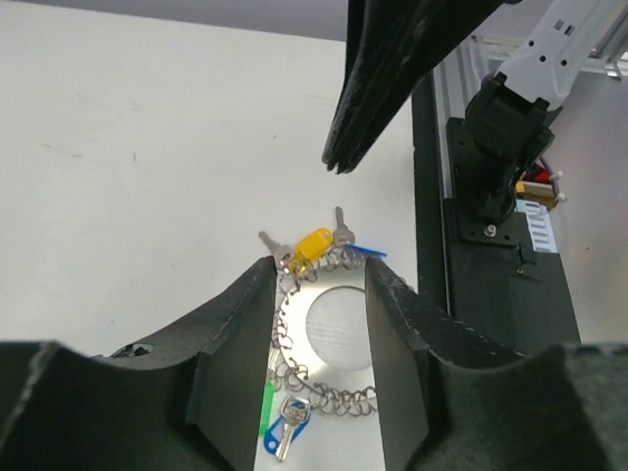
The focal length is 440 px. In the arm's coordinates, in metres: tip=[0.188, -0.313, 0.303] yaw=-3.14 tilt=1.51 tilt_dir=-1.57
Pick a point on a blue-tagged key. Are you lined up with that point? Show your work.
Blue-tagged key: pixel (280, 433)
Spot straight below the gripper: (296, 428)
Gap right in the picture ≈ -0.014 m
Gap up in the picture ≈ -0.004 m
Picture right, in the arm's axes = (cos(yaw), sin(yaw)) = (cos(-3.14), sin(-3.14)) = (-1.000, -0.002)
Picture up, in the arm's axes = (-sin(yaw), cos(yaw)) = (0.002, -1.000)
Move = gap right × picture right + gap up × picture up = -0.014 × (-1.000, -0.002) + (-0.004) × (0.002, -1.000) = (0.014, 0.004) m
Target = tip + move = (0.188, -0.313) + (0.014, 0.004) = (0.202, -0.309) m
Distance to move = √(0.014² + 0.004²) = 0.015 m
Lined up (within 0.02 m)? 0.015 < 0.02, so yes
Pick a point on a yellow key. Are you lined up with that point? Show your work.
Yellow key: pixel (310, 249)
Spot straight below the gripper: (296, 428)
Gap right in the picture ≈ 0.007 m
Gap up in the picture ≈ 0.176 m
Picture right, in the arm's axes = (cos(yaw), sin(yaw)) = (cos(-3.14), sin(-3.14)) = (-1.000, -0.002)
Picture up, in the arm's axes = (-sin(yaw), cos(yaw)) = (0.002, -1.000)
Move = gap right × picture right + gap up × picture up = 0.007 × (-1.000, -0.002) + 0.176 × (0.002, -1.000) = (-0.007, -0.176) m
Target = tip + move = (0.188, -0.313) + (-0.007, -0.176) = (0.181, -0.489) m
Distance to move = √((-0.007)² + (-0.176)²) = 0.176 m
Lined up (within 0.02 m)? 0.176 ≥ 0.02, so no
